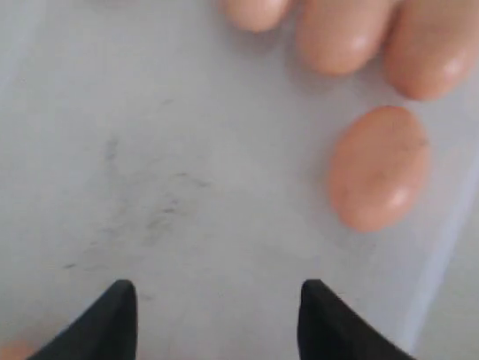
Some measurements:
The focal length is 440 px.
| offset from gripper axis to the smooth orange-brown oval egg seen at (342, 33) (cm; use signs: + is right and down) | 5.2, -7.1 |
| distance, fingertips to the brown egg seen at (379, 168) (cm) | 10.2 |
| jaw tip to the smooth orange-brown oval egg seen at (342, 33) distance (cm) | 13.0 |
